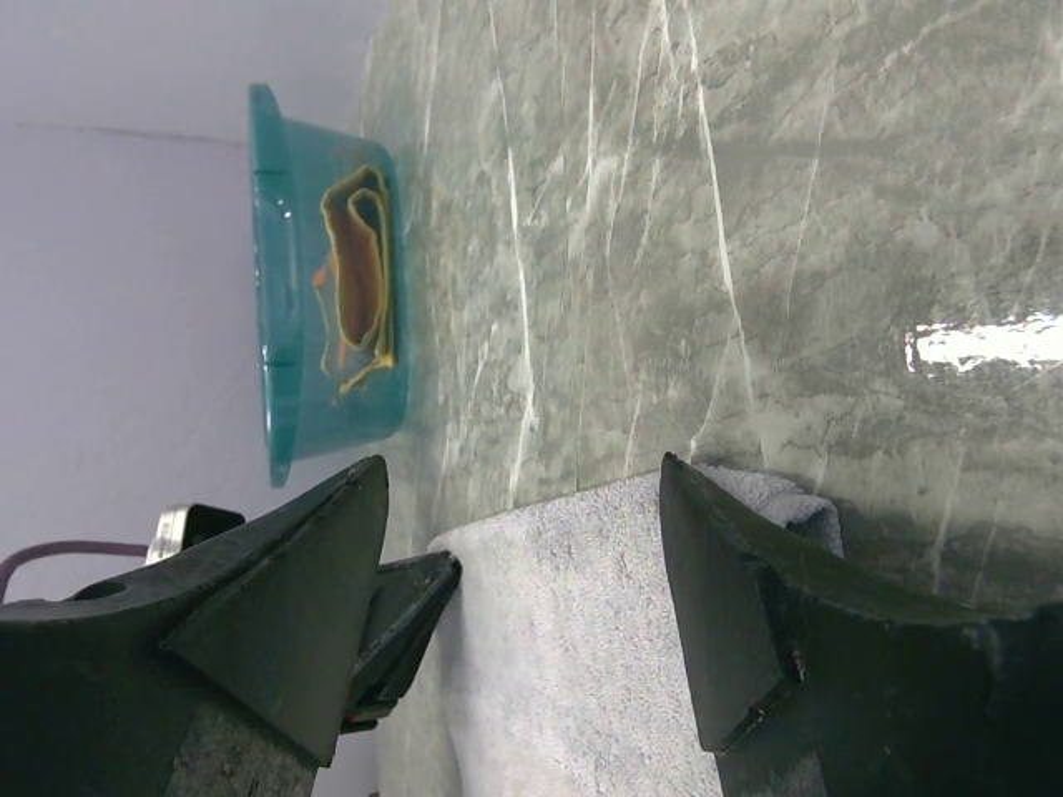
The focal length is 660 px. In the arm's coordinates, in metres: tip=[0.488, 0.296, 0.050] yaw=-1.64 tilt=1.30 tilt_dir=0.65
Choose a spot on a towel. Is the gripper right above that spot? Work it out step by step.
Towel: at (567, 693)
Spot straight below the gripper: (654, 465)
Error right in the image ≈ -0.052 m
Error up in the image ≈ -0.086 m
Image right, in the arm's axes = (cos(yaw), sin(yaw)) = (cos(-1.64), sin(-1.64)) = (-0.069, -0.998)
Image up, in the arm's axes = (-sin(yaw), cos(yaw)) = (0.998, -0.069)
Move = error right * image right + error up * image up = -0.052 * (-0.069, -0.998) + (-0.086) * (0.998, -0.069) = (-0.082, 0.058) m
New position = tip + move = (0.488, 0.296) + (-0.082, 0.058) = (0.406, 0.354) m
Distance to move = sqrt((-0.082)^2 + 0.058^2) = 0.100 m
Lined up (within 0.02 m)? 0.100 >= 0.02, so no
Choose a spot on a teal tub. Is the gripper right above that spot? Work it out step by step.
Teal tub: at (316, 414)
Spot straight below the gripper: (654, 465)
Error right in the image ≈ -0.254 m
Error up in the image ≈ -0.009 m, ignoring height (the point only appears above the landing spot because of the viewpoint)
Image right, in the arm's axes = (cos(yaw), sin(yaw)) = (cos(-1.64), sin(-1.64)) = (-0.069, -0.998)
Image up, in the arm's axes = (-sin(yaw), cos(yaw)) = (0.998, -0.069)
Move = error right * image right + error up * image up = -0.254 * (-0.069, -0.998) + (-0.009) * (0.998, -0.069) = (0.009, 0.254) m
New position = tip + move = (0.488, 0.296) + (0.009, 0.254) = (0.497, 0.550) m
Distance to move = sqrt(0.009^2 + 0.254^2) = 0.254 m
Lined up (within 0.02 m)? 0.254 >= 0.02, so no
